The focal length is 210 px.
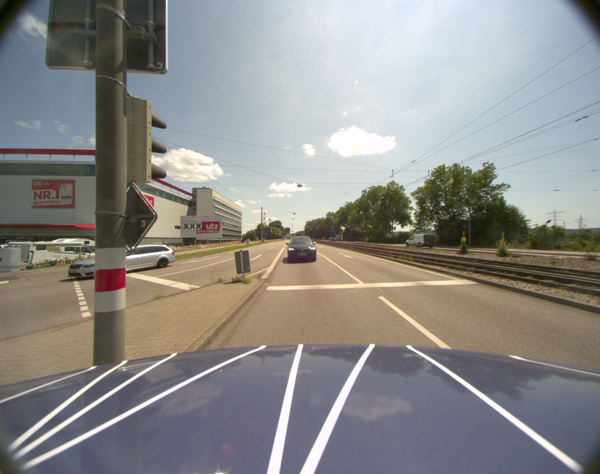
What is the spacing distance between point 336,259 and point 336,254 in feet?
13.9

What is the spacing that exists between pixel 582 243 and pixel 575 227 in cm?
173

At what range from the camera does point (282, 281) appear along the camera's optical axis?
316 inches

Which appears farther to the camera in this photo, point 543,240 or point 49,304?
point 543,240

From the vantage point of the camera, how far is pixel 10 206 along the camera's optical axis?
59.5m

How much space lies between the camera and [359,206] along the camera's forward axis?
213ft

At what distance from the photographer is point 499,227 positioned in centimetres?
2947

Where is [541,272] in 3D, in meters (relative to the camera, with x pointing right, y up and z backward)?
(10.57, -1.43, -9.25)

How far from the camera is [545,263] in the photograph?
1204 cm

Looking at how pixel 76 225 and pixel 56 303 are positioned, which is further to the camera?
pixel 76 225

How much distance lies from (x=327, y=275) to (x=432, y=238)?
77.3 ft

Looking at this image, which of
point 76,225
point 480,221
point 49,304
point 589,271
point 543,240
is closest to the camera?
point 49,304

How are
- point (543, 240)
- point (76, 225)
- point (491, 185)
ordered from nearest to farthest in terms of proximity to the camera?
point (543, 240)
point (491, 185)
point (76, 225)

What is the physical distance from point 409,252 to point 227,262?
1718cm

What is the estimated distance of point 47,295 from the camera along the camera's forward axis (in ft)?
23.7

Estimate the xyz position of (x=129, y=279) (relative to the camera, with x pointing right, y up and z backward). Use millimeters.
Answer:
(-7845, -1847, -9643)

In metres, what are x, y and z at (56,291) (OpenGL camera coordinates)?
(-9.20, -1.94, -7.92)

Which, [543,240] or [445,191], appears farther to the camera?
[445,191]

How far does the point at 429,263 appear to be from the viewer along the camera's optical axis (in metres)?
11.9

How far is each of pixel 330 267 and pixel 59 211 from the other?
3390 inches

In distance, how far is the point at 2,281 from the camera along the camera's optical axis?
997 cm

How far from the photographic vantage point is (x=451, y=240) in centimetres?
3601

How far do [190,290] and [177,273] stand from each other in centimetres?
450
